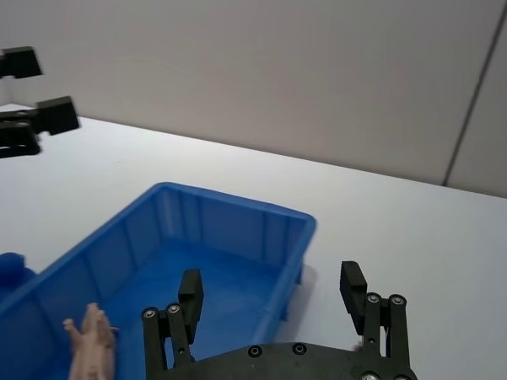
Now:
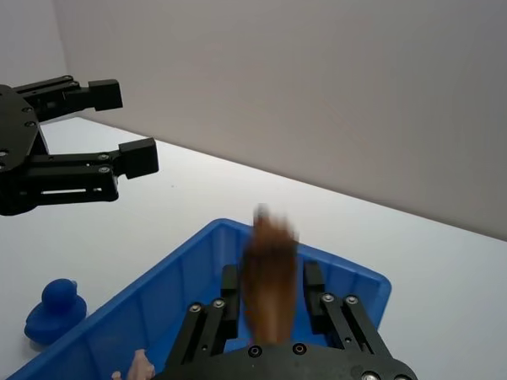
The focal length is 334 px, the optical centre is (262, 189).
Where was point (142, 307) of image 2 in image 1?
[90, 265]
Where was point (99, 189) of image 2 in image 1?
[23, 145]
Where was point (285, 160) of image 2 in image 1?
[227, 128]
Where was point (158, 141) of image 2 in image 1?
[99, 121]
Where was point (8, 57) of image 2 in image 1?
out of view
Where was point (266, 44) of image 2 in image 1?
[195, 13]
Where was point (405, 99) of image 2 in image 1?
[329, 60]
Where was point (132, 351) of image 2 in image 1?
[84, 305]
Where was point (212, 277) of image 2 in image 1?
[159, 238]
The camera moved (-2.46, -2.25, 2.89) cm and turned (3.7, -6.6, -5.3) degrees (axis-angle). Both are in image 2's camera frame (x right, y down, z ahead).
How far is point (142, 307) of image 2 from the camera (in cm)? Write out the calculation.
Same point in image 1: (90, 265)
Lens distortion: small
Without the rotation = (90, 265) rotated by (-3.7, 6.6, 5.3) degrees = (127, 269)
Disparity in y = 269 - 307 = -38 px
Pixels from centre = 269 - 189 = 80 px
Depth = (focal length · move down - pixels from centre · move ahead) / disparity = (334 · (-2.25) - 80 · 2.89) / (-38) = (-751.5 - 231.2) / (-38) = -982.7 / (-38) = 25.9 cm
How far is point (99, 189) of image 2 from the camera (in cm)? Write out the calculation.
Same point in image 1: (23, 145)
Lens distortion: small
Without the rotation = (23, 145) rotated by (-3.7, 6.6, 5.3) degrees = (82, 151)
Disparity in y = 151 - 189 = -38 px
Pixels from centre = 151 - 189 = -38 px
Depth = (focal length · move down - pixels from centre · move ahead) / disparity = (334 · (-2.25) - (-38) · 2.89) / (-38) = (-751.5 - (-109.82)) / (-38) = -641.68 / (-38) = 16.9 cm
